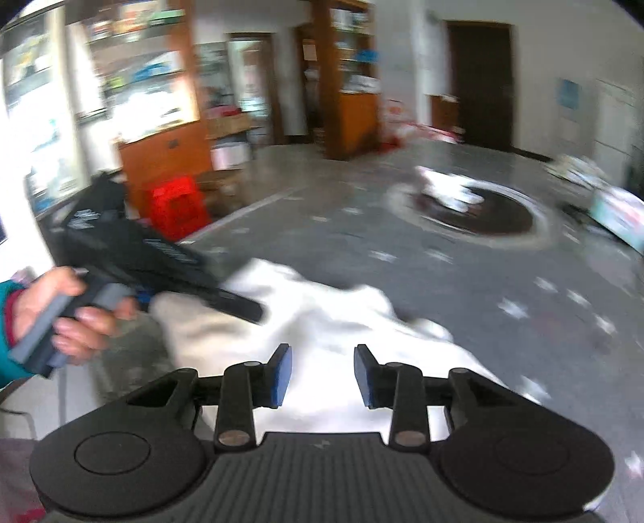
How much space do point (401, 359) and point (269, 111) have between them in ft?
16.775

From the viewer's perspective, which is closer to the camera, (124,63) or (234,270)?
(234,270)

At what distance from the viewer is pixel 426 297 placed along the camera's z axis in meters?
0.283

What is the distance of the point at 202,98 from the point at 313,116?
8.422ft

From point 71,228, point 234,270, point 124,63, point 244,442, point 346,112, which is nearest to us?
point 244,442

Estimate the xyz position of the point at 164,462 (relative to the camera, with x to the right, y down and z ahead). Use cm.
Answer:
(-3.0, 3.5, 4.3)

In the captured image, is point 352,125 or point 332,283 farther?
point 352,125

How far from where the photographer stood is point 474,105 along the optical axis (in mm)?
3349

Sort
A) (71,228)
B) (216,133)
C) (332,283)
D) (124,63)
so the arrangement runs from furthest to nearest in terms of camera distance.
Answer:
(216,133)
(124,63)
(332,283)
(71,228)

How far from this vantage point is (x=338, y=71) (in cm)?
271.9

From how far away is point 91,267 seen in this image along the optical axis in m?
0.182

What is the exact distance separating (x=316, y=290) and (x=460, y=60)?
4673 mm

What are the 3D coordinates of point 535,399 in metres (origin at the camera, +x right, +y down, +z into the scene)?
(0.164, 0.093, 0.171)

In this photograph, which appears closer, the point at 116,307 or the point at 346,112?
the point at 116,307

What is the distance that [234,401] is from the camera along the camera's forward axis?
0.069m

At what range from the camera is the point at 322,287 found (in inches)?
10.98

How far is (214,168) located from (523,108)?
393.8 centimetres

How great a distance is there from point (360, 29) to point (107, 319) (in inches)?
160.22

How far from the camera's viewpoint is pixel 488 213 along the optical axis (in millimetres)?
438

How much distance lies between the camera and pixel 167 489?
0.121 feet

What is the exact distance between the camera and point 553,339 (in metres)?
0.212

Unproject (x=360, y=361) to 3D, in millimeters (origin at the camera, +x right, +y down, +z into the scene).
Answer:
(15, 32, 111)

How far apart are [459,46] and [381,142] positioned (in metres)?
2.045
